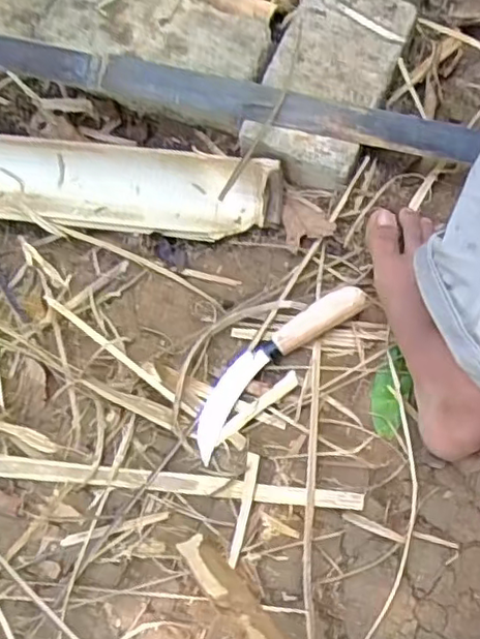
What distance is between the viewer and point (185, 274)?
66.1 cm

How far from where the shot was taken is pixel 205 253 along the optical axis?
0.67 meters

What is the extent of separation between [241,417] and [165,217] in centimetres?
21.3

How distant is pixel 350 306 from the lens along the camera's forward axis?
1.968 feet

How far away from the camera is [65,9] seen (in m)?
0.72

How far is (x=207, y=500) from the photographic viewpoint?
0.58m

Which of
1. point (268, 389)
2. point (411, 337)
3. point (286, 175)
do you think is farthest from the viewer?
point (286, 175)

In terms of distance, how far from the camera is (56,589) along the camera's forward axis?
0.58 metres

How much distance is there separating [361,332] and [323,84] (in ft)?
0.78

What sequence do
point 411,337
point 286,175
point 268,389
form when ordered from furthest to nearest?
1. point 286,175
2. point 268,389
3. point 411,337

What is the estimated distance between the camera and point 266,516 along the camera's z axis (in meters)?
0.56

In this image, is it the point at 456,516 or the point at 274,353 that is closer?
the point at 456,516

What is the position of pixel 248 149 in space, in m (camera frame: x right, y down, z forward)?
(0.014, -0.152, 0.639)

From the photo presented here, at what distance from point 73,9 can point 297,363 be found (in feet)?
1.34

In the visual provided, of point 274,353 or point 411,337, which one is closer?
point 411,337

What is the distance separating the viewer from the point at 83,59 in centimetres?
66.6

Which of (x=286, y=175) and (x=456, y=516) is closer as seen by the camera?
(x=456, y=516)

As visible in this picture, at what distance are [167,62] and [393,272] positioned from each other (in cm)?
29.2

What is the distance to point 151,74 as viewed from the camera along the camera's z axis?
658 millimetres

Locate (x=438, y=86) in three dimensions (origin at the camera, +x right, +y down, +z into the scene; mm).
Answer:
(204, -232, 673)

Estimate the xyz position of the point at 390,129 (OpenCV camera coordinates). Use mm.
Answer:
(144, -173, 621)

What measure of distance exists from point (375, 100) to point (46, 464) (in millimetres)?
457

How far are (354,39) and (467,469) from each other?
0.43 metres
